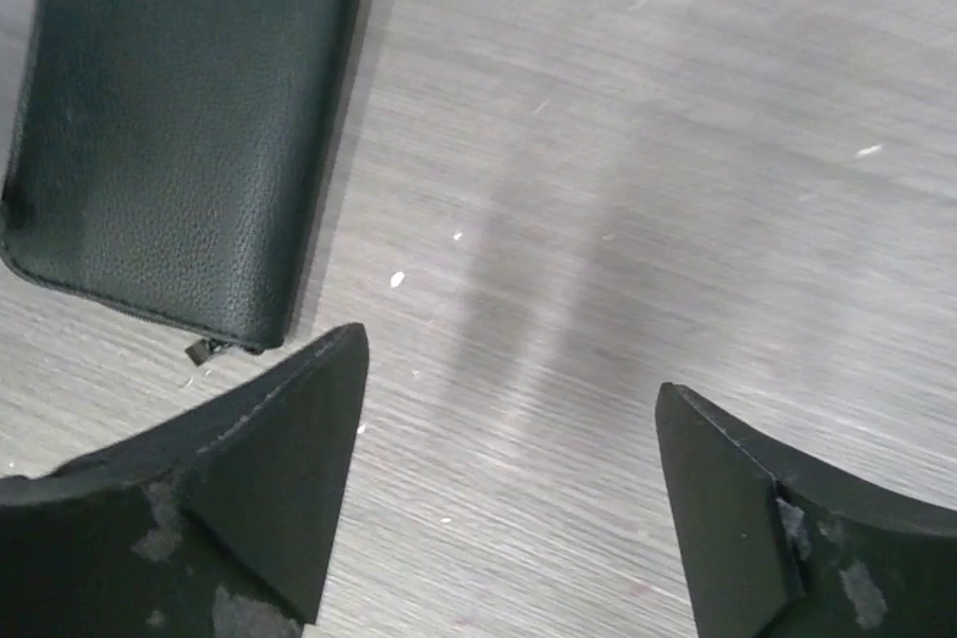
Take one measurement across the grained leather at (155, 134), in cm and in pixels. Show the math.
Real span ≈ 12.4 cm
Opposite edges: (20, 109), (326, 167)
Span in the image = √((326 - 20)² + (167 - 109)²) = 311 px
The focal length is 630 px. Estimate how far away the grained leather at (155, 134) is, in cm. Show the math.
Distance = focal length × real span / span in the image = 630 × 12.4 / 311 = 25.1 cm
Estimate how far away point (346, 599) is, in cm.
25.9
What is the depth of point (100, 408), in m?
0.27
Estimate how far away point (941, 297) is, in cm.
21.0
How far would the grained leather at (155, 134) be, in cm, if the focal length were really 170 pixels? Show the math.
Distance = focal length × real span / span in the image = 170 × 12.4 / 311 = 6.8 cm
